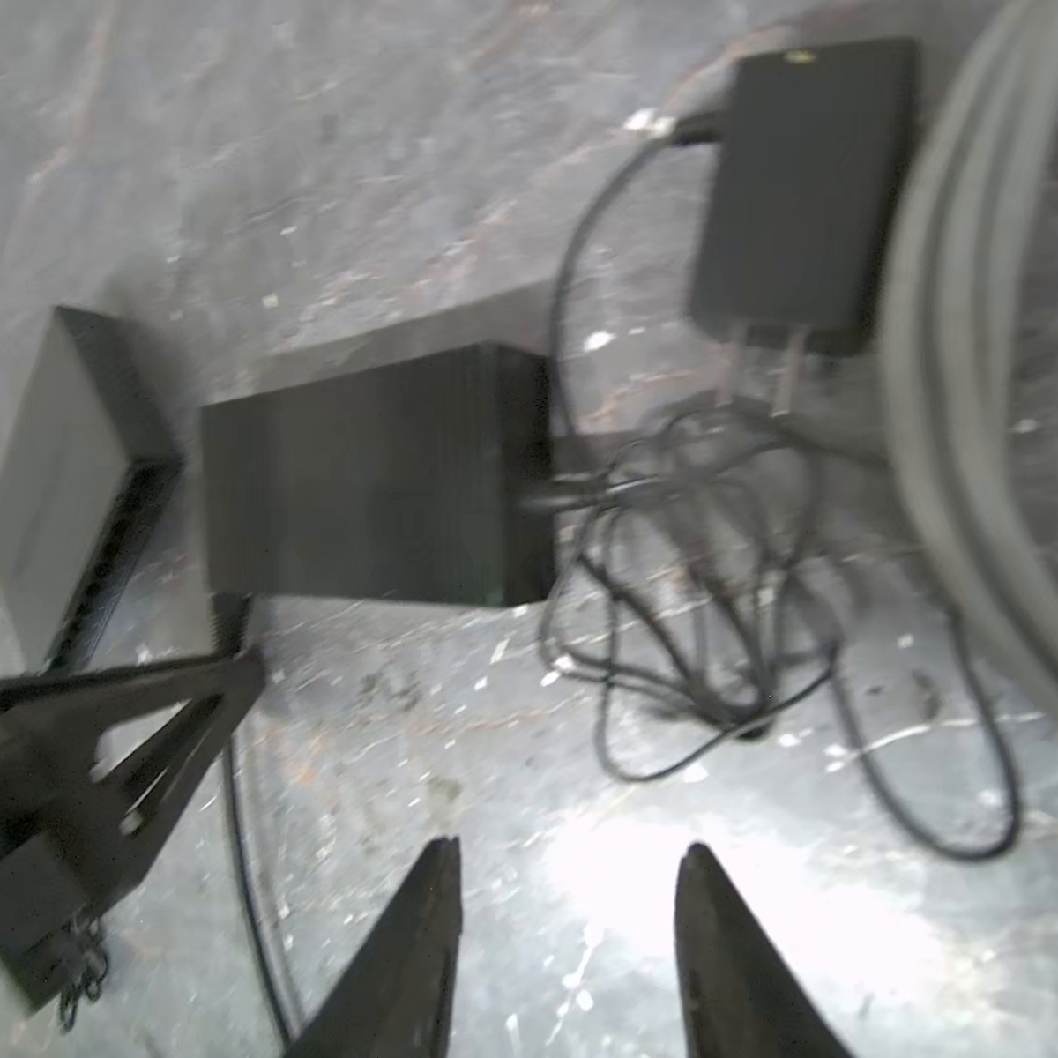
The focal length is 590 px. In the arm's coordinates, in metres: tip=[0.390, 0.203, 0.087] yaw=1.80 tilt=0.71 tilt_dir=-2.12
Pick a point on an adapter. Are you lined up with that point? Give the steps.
Adapter: at (800, 183)
Going straight down, the gripper lands at: (703, 736)
Offset right in the picture ≈ 0.030 m
Offset up in the picture ≈ 0.114 m
Picture right, in the arm's axes = (cos(yaw), sin(yaw)) = (cos(1.80), sin(1.80)) = (-0.227, 0.974)
Picture up, in the arm's axes = (-sin(yaw), cos(yaw)) = (-0.974, -0.227)
Move = offset right × picture right + offset up × picture up = 0.030 × (-0.227, 0.974) + 0.114 × (-0.974, -0.227) = (-0.118, 0.003) m
Goal = tip + move = (0.390, 0.203) + (-0.118, 0.003) = (0.272, 0.206) m
Distance to move = √((-0.118)² + 0.003²) = 0.118 m
Lined up (within 0.02 m)? 0.118 ≥ 0.02, so no
